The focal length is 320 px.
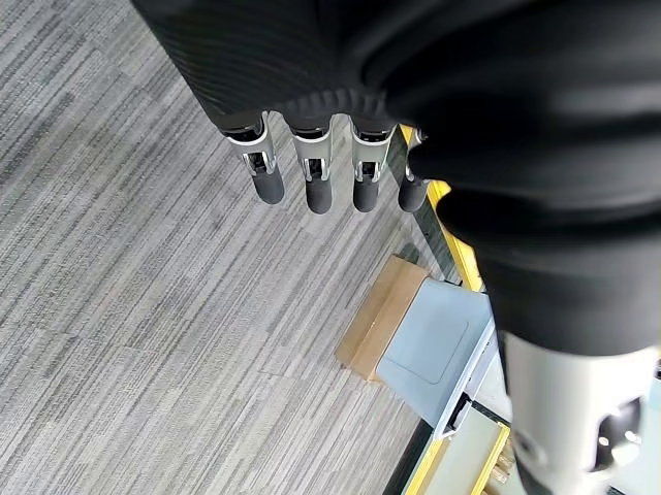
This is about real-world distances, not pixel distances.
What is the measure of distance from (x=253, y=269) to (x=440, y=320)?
0.514 m

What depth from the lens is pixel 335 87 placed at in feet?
0.239

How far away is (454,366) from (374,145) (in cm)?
78.4

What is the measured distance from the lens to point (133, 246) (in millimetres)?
534

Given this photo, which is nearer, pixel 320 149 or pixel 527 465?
pixel 527 465

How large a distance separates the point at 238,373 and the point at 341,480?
774 mm

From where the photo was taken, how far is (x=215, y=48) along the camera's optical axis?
67mm

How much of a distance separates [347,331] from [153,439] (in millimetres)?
533

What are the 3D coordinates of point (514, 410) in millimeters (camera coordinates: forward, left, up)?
(79, -43, -35)

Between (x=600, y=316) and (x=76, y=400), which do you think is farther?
(x=76, y=400)

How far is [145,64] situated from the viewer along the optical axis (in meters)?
0.479

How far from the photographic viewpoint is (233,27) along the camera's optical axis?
0.062 meters

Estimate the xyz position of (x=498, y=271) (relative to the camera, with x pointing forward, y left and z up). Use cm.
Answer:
(6.4, -3.2, -0.1)

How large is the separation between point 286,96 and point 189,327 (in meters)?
0.645

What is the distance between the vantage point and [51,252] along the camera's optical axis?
470 mm

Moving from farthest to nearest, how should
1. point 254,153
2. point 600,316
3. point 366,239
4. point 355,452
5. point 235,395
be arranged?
1. point 355,452
2. point 366,239
3. point 235,395
4. point 254,153
5. point 600,316

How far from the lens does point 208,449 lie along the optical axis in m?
0.752

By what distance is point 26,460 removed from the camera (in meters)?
0.518

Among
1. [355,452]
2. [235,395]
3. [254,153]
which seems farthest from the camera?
[355,452]

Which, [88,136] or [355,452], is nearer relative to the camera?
[88,136]

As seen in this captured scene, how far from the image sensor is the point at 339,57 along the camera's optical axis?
0.209ft

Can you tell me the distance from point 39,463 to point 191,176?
21.39 inches

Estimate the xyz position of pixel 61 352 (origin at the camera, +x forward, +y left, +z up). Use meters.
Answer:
(0.512, 0.437, -0.137)
